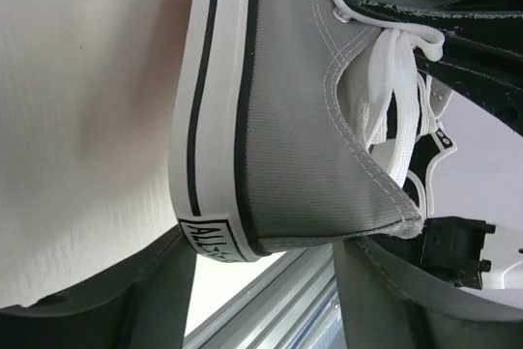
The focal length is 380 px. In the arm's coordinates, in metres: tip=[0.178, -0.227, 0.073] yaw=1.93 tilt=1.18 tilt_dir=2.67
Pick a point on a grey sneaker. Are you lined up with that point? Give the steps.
Grey sneaker: pixel (272, 173)
Going straight down, the gripper lands at: (152, 209)
Error right in the picture ≈ -0.023 m (as if seen from straight overhead; perspective puts the point's pixel right of the landing spot)
Error up in the picture ≈ 0.028 m
Picture right, in the arm's axes = (cos(yaw), sin(yaw)) = (cos(1.93), sin(1.93)) = (-0.352, 0.936)
Picture up, in the arm's axes = (-sin(yaw), cos(yaw)) = (-0.936, -0.352)
Move = error right · picture right + error up · picture up = -0.023 · (-0.352, 0.936) + 0.028 · (-0.936, -0.352) = (-0.018, -0.031) m
Goal = tip + move = (0.178, -0.227) + (-0.018, -0.031) = (0.160, -0.258) m
Length of the move = √((-0.018)² + (-0.031)²) = 0.036 m
Lined up (within 0.02 m)? 0.036 ≥ 0.02, so no
